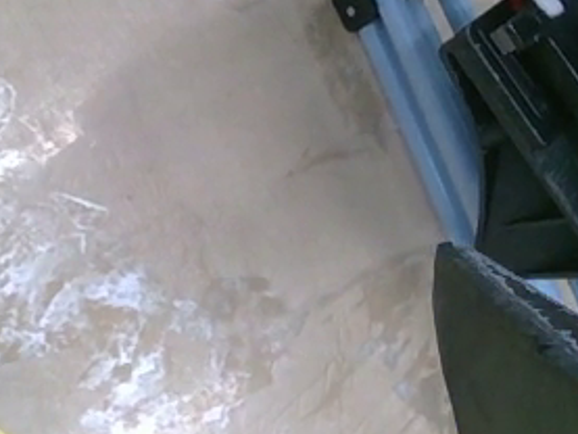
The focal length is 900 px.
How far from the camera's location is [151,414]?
0.37 metres

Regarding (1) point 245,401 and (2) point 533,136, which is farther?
(1) point 245,401

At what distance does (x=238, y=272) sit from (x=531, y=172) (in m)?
0.13

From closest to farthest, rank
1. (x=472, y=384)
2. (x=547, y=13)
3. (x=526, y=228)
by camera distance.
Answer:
1. (x=472, y=384)
2. (x=547, y=13)
3. (x=526, y=228)

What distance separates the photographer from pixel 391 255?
1.438 feet

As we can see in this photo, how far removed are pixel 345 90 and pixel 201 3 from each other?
8.4 cm

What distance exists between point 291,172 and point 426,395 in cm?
12.5

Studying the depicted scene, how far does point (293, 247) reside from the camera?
1.346ft

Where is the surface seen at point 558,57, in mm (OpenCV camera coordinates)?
(92, -55, 308)

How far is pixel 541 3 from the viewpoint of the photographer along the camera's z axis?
31.3cm

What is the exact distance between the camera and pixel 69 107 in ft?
1.19

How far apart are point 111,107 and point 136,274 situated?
70 mm

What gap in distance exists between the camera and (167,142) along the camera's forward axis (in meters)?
0.38

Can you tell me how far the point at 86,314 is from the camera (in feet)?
1.17

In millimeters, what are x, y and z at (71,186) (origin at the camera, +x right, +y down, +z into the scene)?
(-88, -13, 359)

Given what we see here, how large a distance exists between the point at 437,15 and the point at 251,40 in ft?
0.33

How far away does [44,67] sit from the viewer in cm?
35.8

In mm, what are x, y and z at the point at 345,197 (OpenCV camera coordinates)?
(26, -10, 428)

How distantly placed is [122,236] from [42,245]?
34 millimetres

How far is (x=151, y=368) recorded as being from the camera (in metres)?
0.37

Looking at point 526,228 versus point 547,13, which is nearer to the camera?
point 547,13

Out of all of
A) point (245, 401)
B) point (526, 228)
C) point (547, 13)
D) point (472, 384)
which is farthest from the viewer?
point (245, 401)

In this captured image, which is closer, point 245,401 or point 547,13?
point 547,13
